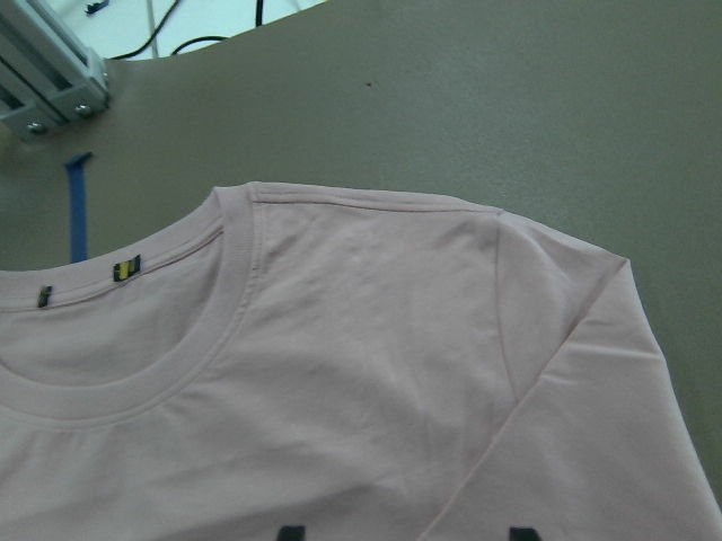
Estimate how far from the lens the point at 46,67 is. Measure in m.
0.294
Give the depth of the point at 86,76 relative to the camera. Measure in m.
0.308
The point at 546,365 vs the point at 94,401: is the first one nearer the camera?
yes
What is the depth value of the point at 168,451? Measure in m.
0.237
